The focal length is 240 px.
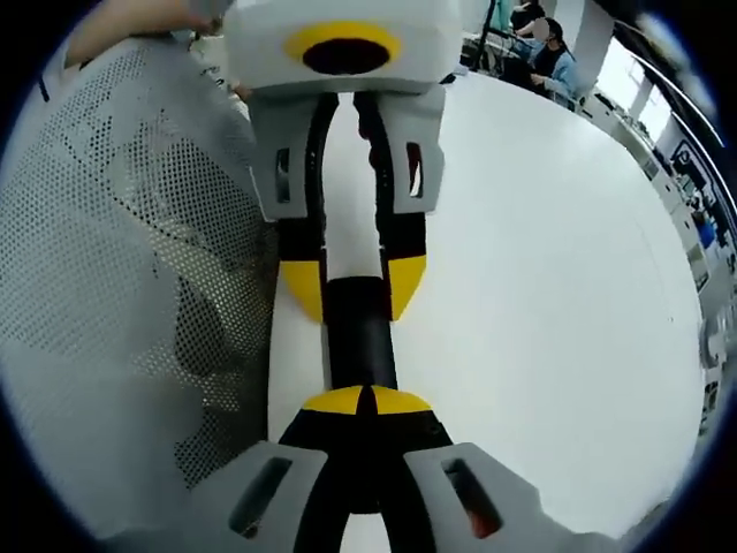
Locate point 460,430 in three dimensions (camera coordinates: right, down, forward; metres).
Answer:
(0.060, 0.099, 0.126)

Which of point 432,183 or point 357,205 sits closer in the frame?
point 432,183

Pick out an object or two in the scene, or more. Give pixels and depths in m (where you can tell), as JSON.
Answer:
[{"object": "mesh", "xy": [127, 265]}, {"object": "counter", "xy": [553, 288], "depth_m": 0.169}, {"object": "remote control", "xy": [359, 334], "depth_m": 0.136}]

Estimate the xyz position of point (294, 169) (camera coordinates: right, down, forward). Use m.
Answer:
(-0.033, -0.049, 0.100)

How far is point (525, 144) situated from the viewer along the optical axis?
26.8 centimetres

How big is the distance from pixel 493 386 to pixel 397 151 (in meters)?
0.15

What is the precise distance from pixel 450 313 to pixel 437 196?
8.5 centimetres

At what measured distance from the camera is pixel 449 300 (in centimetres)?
16.4

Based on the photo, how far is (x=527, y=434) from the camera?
11.9cm

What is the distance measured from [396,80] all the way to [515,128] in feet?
1.20

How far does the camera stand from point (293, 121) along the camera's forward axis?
0.09 meters

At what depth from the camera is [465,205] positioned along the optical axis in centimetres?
20.4

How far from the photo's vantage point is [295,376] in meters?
0.14

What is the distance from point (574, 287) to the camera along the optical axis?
0.555 ft

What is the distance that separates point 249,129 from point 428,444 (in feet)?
0.79

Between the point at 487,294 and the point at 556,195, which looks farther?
the point at 556,195

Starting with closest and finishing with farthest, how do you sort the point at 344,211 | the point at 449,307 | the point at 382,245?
1. the point at 382,245
2. the point at 449,307
3. the point at 344,211

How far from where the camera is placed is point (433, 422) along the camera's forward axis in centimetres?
7.2
